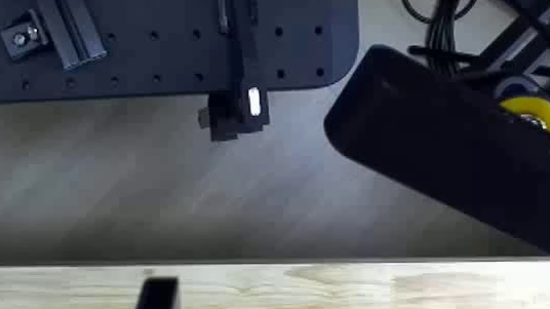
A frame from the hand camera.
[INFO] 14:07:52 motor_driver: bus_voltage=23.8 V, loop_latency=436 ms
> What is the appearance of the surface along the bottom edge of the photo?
Pale, light-coloured wood grain
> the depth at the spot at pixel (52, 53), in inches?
20.9 inches.
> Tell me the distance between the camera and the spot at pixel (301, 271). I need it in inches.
25.6 inches.
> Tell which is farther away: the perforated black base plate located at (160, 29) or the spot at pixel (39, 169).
The spot at pixel (39, 169).
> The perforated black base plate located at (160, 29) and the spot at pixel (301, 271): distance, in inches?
9.5 inches.
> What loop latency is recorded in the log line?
The recorded loop latency is 436 ms.
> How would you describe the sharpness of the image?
The image is somewhat soft and blurry, with little fine detail visible.
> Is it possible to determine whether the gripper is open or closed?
No, the photo does not show the gripper clearly enough to determine whether it is open or closed.
